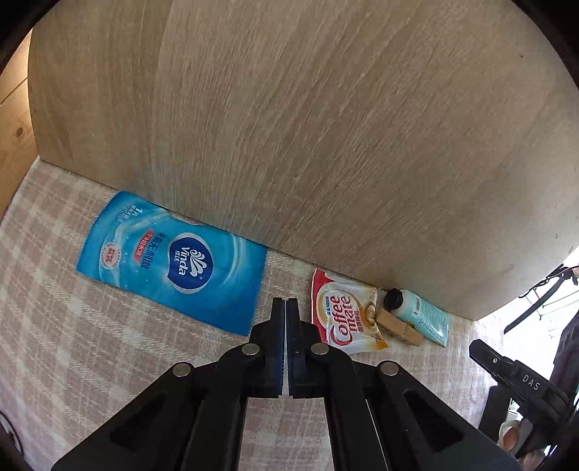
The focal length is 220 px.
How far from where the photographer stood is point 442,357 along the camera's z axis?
0.188m

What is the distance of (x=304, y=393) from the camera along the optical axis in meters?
0.066

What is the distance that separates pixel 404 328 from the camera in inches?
6.97

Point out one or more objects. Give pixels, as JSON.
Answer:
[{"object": "checked cloth", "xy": [72, 325]}]

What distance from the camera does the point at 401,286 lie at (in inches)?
7.54

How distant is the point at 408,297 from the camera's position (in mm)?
185

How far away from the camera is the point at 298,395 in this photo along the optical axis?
0.066 metres

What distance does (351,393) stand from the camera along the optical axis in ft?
0.180

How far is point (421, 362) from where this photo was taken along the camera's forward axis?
0.578 ft
